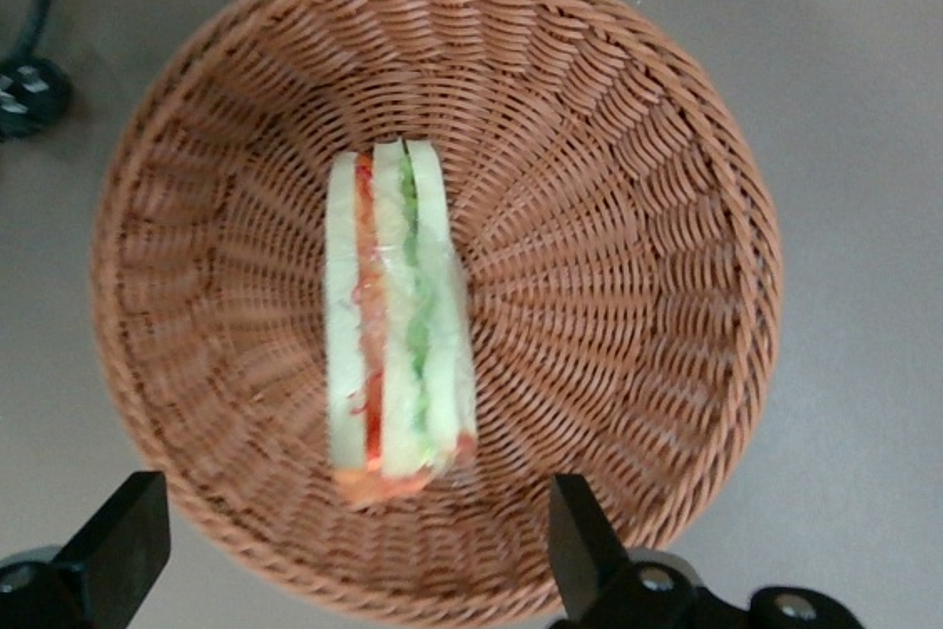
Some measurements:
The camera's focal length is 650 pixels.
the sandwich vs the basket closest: The sandwich
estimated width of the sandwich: 2 in
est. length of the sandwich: 6 in
